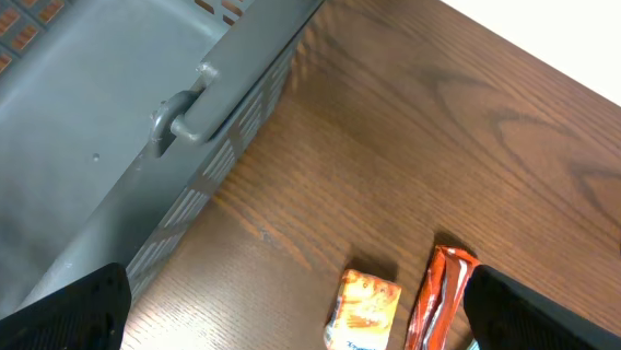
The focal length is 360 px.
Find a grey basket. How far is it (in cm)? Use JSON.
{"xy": [110, 93], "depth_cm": 33.4}
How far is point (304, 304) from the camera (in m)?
0.353
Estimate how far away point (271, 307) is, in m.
0.351
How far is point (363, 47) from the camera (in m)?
0.411
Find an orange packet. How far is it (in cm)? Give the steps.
Pixel: (359, 327)
Edges: (335, 308), (391, 324)
Apparent size = √((391 − 335)² + (324 − 308)²) = 58 px
Actual size ≈ 5.3 cm
Distance from the camera = focal length × actual size / apparent size = 360 × 5.3 / 58 = 32.9 cm
